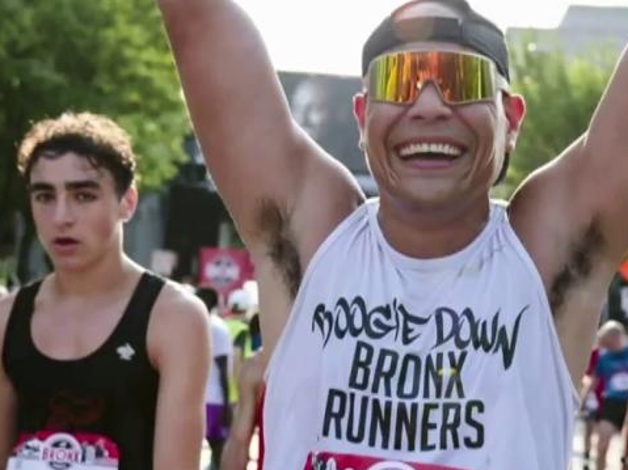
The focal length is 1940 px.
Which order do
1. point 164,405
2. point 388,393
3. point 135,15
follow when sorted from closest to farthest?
point 388,393 < point 164,405 < point 135,15

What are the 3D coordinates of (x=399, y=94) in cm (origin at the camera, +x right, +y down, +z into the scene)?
(14, -23, 311)

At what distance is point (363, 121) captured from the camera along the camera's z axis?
317 centimetres

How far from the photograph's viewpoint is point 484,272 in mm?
3096

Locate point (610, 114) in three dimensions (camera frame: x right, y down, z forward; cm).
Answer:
(48, -20, 311)

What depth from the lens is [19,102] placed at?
122 ft

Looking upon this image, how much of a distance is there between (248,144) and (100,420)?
87.6 inches

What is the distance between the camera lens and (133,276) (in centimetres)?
551

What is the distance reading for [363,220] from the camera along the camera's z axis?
10.5 ft

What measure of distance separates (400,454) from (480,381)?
0.55 ft

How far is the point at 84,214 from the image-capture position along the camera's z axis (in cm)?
551

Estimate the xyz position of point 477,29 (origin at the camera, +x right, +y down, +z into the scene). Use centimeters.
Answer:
(27, -34, 318)

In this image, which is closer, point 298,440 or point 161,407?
point 298,440

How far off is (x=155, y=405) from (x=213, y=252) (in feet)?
113

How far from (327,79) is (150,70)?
3659 centimetres

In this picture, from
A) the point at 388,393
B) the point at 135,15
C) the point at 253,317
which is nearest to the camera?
the point at 388,393

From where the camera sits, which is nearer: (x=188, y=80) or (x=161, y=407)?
(x=188, y=80)

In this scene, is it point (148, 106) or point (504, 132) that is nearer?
point (504, 132)

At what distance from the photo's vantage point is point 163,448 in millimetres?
5114

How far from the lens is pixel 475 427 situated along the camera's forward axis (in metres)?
2.98

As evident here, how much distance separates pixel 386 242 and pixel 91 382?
2.27 metres

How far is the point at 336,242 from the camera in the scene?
10.4ft

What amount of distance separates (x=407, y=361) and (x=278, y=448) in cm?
26
